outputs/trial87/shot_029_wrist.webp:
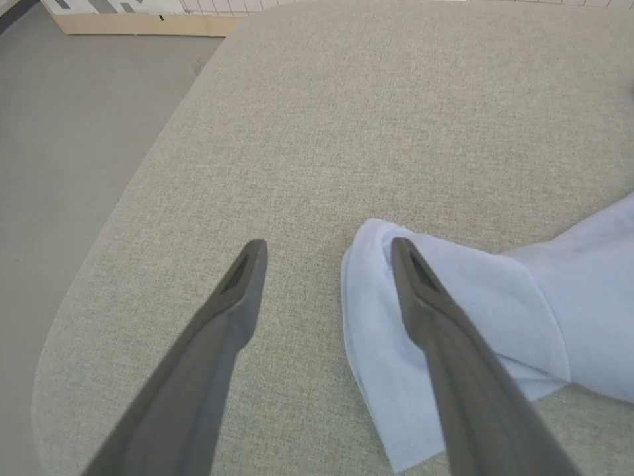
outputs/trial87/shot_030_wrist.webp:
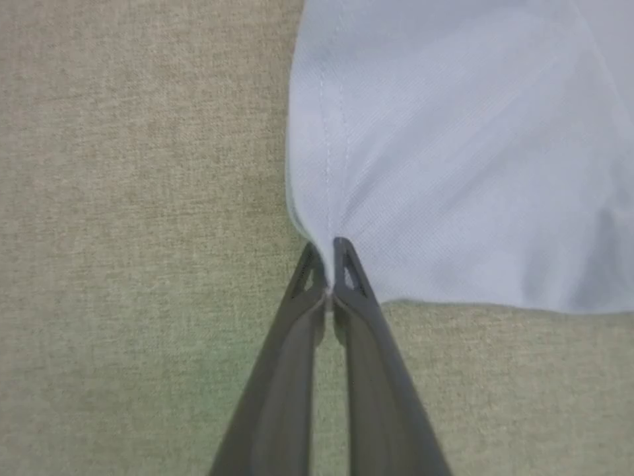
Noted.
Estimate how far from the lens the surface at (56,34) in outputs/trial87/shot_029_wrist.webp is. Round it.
118 centimetres
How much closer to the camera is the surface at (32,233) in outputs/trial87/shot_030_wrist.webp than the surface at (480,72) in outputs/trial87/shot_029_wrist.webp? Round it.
14 centimetres
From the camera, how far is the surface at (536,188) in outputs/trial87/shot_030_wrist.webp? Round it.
11 centimetres
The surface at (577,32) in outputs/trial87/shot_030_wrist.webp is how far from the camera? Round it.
11 centimetres
